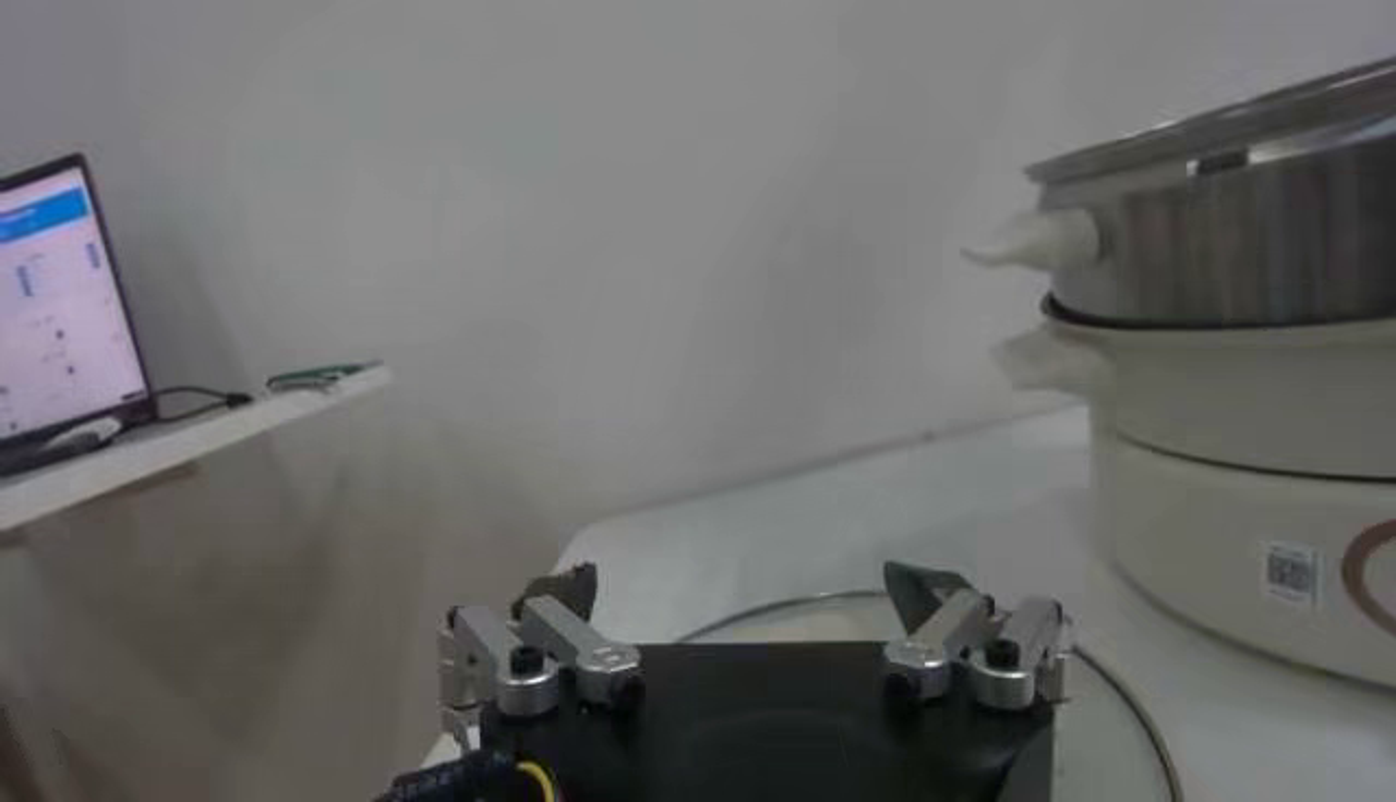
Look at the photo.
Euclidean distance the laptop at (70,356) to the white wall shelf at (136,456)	0.373 m
